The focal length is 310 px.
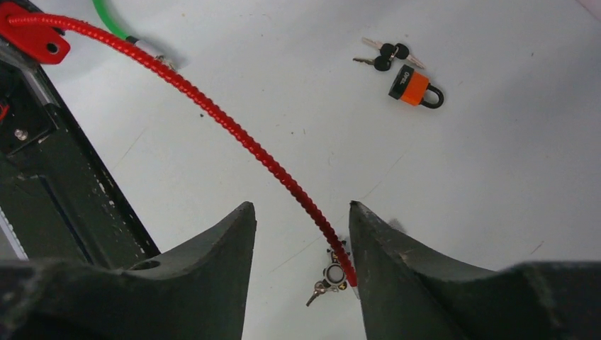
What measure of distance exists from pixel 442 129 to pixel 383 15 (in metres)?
0.192

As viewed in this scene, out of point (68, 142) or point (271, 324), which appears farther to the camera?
point (68, 142)

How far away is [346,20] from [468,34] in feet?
0.596

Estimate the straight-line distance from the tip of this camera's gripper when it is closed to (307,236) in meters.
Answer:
0.249

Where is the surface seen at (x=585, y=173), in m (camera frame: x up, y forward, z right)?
(-0.003, 0.407, 0.380)

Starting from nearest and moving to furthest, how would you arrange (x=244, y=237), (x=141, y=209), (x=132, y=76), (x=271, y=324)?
(x=244, y=237) < (x=271, y=324) < (x=141, y=209) < (x=132, y=76)

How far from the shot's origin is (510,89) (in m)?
0.430

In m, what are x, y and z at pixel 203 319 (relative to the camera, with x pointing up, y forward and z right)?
(-0.034, 0.069, -0.023)

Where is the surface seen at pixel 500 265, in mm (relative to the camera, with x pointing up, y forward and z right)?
(-119, 383, 251)

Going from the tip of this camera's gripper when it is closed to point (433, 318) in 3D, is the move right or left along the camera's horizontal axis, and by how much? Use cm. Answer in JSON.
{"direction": "right", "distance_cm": 2.5}

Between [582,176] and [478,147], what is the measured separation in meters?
0.143

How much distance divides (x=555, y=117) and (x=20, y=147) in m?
0.733

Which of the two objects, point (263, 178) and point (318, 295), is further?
point (263, 178)

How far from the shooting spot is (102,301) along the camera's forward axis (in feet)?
0.128

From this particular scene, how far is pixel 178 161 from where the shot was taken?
40.9cm

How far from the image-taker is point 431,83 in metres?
0.432

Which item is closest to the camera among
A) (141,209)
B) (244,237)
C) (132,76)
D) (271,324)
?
(244,237)

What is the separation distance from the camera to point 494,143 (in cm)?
41.4

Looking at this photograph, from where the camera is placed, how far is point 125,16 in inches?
17.80

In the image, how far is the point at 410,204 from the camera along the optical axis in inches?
15.66

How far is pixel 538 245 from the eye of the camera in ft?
1.272

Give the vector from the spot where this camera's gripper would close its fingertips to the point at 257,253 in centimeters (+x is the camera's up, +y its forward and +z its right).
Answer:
(-8.7, 23.6, -5.7)

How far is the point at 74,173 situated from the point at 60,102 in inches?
4.48

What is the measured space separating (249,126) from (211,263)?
0.357 m

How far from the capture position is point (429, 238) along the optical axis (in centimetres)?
38.9

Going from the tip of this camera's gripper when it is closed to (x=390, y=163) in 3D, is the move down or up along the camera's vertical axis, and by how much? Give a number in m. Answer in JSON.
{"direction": "up", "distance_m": 0.028}

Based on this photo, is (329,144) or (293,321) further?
(329,144)
